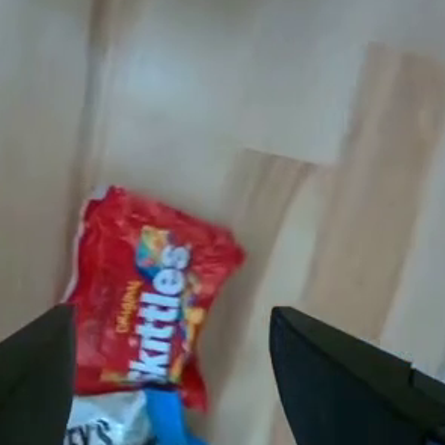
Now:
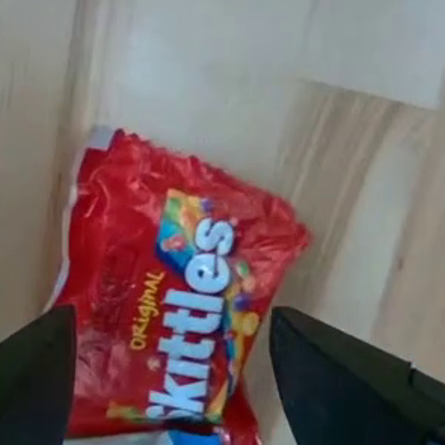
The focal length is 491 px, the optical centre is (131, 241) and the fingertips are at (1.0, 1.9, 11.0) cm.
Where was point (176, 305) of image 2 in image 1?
[147, 303]
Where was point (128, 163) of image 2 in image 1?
[117, 208]
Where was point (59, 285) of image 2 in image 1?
[71, 287]
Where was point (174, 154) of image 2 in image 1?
[147, 201]
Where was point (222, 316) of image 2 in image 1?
[179, 310]
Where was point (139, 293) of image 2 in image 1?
[123, 294]
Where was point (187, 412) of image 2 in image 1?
[155, 375]
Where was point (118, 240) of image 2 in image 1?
[109, 259]
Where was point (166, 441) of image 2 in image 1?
[141, 395]
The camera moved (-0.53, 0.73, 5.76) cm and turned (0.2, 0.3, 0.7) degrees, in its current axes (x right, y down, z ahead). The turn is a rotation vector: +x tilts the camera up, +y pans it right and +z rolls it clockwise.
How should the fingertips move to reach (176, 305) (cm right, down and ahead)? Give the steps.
In image 1: (147, 303)
Lens distortion: small
Corrected for the turn = (147, 303) rotated by (-0.2, -0.3, -0.7) degrees = (145, 305)
Disparity in x = 145 - 176 = -31 px
Pixels from centre = 145 - 131 = 14 px
Depth = (focal length × move right - pixels from centre × move ahead) / disparity = (491 × (-0.53) - 14 × 5.76) / (-31) = (-260.23 - 80.64) / (-31) = -340.87 / (-31) = 11.0 cm
Right of the camera = (x - centre x) × depth / focal length = (176 - 131) × 11.0 / 491 = 1.0 cm
Down from the camera = (y - centre y) × depth / focal length = (305 - 241) × 11.0 / 491 = 1.4 cm
Offset = (right, down, depth) - fingertips = (1.0, 1.4, 11.0) - (1.0, 1.9, 11.0) = (0.0, -0.5, 0.0) cm
Would closing now pinch that exact spot? yes
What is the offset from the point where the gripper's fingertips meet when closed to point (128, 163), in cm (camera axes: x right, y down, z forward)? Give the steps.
In image 1: (117, 208)
Lens distortion: small
Corrected for the turn = (117, 208) rotated by (-0.2, -0.3, -0.7) degrees = (114, 210)
Disparity in y = 210 - 163 = 47 px
Pixels from centre = 210 - 241 = -31 px
Depth = (focal length × move down - pixels from centre × move ahead) / disparity = (491 × 0.73 - (-31) × 5.76) / 47 = (358.43 - (-178.56)) / 47 = 536.99 / 47 = 11.4 cm
Right of the camera = (x - centre x) × depth / focal length = (128 - 131) × 11.4 / 491 = -0.1 cm
Down from the camera = (y - centre y) × depth / focal length = (163 - 241) × 11.4 / 491 = -1.8 cm
Offset = (right, down, depth) - fingertips = (-0.1, -1.8, 11.4) - (1.0, 1.9, 11.0) = (-1.1, -3.7, 0.4) cm
Would closing now pinch that exact spot? no
